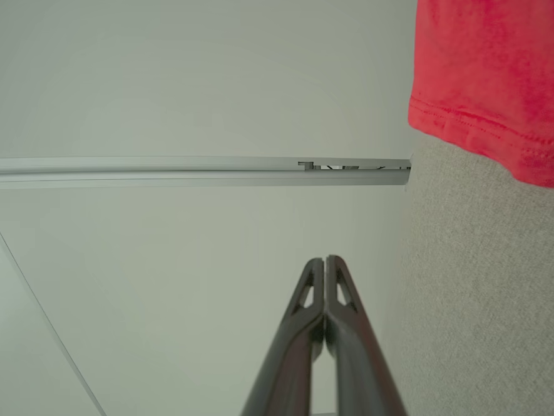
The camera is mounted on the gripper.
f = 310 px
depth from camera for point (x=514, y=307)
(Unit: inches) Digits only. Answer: 6.5
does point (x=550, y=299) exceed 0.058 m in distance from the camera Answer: yep
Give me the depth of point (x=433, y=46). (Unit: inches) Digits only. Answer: 7.0
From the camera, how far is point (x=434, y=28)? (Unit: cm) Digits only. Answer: 17.7
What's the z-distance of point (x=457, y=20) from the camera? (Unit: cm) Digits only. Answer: 15.7
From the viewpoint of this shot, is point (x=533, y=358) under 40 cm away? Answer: yep
